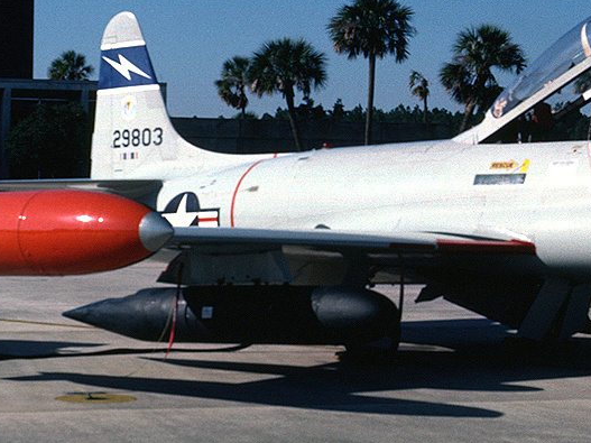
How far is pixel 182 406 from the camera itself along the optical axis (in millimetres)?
9435

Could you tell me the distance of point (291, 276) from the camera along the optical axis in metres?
11.3

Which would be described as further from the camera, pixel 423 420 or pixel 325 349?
pixel 325 349

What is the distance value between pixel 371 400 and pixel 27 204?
3095 millimetres

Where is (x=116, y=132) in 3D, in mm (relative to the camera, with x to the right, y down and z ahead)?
(-2493, -1238, 16999)

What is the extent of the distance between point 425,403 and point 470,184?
3.18m

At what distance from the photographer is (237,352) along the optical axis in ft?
43.4

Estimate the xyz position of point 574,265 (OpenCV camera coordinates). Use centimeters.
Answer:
(262, 41, 1113)

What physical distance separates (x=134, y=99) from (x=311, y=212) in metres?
4.56

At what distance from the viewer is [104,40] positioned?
16.9 meters

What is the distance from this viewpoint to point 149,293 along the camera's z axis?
36.8 feet

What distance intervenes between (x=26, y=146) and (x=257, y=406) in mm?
62994

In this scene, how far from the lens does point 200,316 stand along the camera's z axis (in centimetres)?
1063

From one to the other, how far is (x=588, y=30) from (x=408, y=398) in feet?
14.7

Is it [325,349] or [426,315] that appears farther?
[426,315]

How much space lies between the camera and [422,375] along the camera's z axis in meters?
11.3

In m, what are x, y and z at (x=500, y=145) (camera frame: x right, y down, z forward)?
(2.13, -0.79, 12.33)

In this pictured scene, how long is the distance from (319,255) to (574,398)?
3.32 metres

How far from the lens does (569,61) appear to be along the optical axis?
11989mm

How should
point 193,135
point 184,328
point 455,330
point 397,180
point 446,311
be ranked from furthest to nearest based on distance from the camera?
1. point 193,135
2. point 446,311
3. point 455,330
4. point 397,180
5. point 184,328

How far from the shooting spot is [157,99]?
1671 cm

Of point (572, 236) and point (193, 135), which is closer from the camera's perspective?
point (572, 236)

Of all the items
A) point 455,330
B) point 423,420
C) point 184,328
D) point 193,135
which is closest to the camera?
point 423,420
